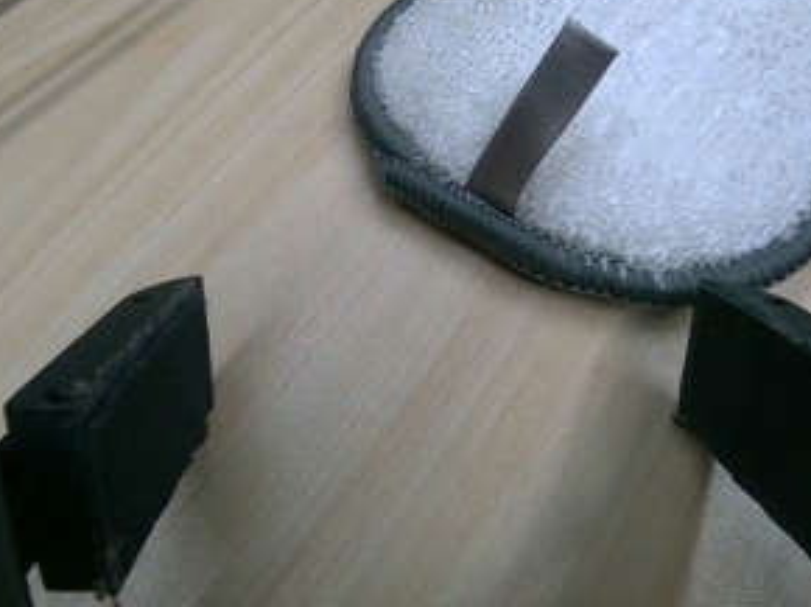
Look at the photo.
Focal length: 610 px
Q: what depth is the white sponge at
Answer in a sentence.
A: The white sponge sits about 10.9 cm away.
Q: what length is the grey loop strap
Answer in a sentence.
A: I make the grey loop strap about 3.3 cm.
